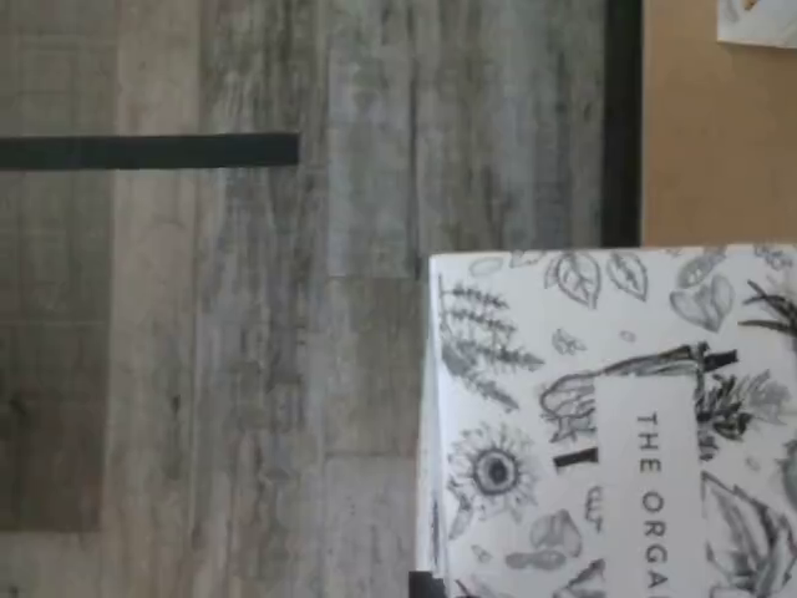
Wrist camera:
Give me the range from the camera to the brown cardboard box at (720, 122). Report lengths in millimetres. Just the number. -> 339
